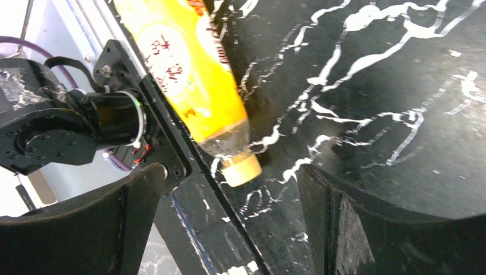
Operator: How far must the end effector move forward until its tips are level with the bottle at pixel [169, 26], in mm? Just the number.
Robot: 93
Operator: Is it a move to the right to line the TCP up with the bottle? (yes/no)
Robot: no
